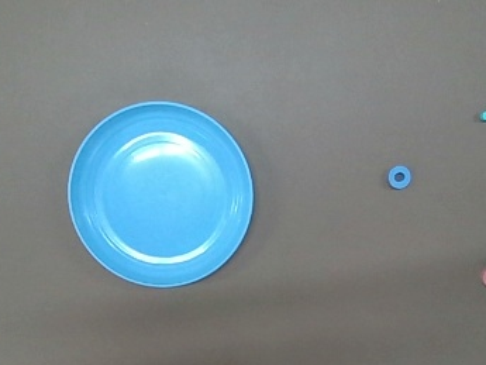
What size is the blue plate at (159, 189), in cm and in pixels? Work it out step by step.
True size ≈ 19.9 cm
Opposite edges: (161, 102), (161, 286)
Apparent size = 286 - 102 = 184 px
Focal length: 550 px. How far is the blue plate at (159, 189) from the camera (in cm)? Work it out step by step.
Depth = focal length * true size / apparent size = 550 * 19.9 / 184 = 59.5 cm
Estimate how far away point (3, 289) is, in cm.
62.5
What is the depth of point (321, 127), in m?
0.595
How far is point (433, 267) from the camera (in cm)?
62.4
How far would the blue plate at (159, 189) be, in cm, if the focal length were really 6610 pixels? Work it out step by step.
Depth = focal length * true size / apparent size = 6610 * 19.9 / 184 = 714.9 cm
